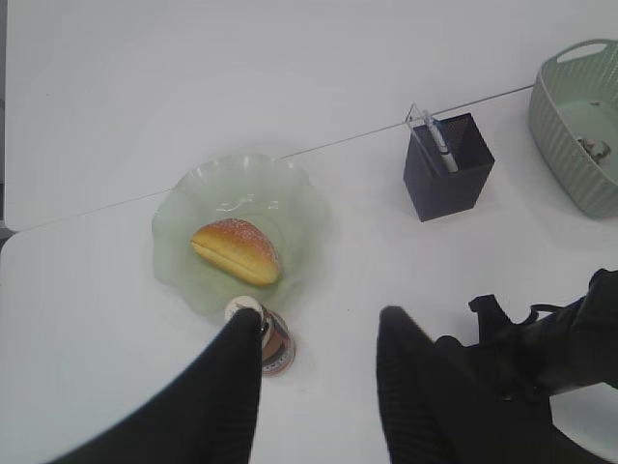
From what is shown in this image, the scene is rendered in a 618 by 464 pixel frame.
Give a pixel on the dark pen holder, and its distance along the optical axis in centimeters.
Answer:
[442,171], 54.4 centimeters

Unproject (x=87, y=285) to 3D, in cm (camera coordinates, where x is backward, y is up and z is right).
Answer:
(-61.6, -8.9, -28.6)

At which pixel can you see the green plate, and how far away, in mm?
[291, 193], 615 mm

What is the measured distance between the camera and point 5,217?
26.65 inches

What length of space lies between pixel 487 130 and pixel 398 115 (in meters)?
0.124

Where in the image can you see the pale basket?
(569,126)

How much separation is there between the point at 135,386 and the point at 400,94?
52.9cm

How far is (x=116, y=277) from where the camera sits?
0.617 m

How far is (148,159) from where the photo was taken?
70.1 centimetres

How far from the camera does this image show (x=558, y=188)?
2.023ft

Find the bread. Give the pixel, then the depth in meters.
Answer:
[236, 252], 0.548 meters

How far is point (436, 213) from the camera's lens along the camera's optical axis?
59.9 centimetres

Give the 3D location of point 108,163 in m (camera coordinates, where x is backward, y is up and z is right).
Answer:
(-0.703, 0.077, -0.296)

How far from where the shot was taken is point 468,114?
0.552m

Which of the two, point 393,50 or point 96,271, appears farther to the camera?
point 393,50

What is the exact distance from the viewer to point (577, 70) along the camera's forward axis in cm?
63.0

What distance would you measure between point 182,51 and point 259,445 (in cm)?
61.0

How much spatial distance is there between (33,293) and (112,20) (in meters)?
0.498

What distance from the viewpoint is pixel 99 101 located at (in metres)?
0.760

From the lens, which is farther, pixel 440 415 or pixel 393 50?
pixel 393 50

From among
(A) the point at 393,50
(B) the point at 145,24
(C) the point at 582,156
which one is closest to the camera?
(C) the point at 582,156

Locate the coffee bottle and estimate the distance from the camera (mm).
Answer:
(275,348), 461 mm
